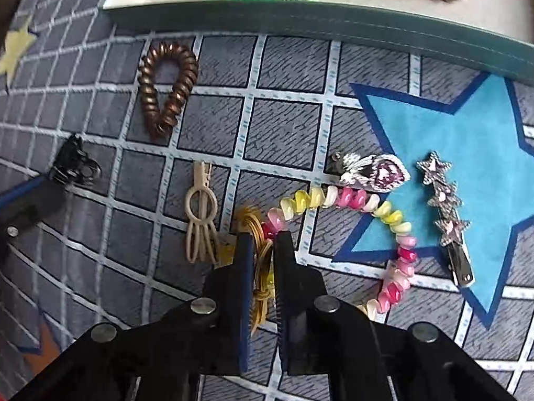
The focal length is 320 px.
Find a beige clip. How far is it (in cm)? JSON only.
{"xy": [200, 240], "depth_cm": 16.5}
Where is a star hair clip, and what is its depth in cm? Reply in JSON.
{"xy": [445, 200], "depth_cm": 12.3}
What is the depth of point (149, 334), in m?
0.068
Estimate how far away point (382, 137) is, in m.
0.144
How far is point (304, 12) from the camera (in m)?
0.139
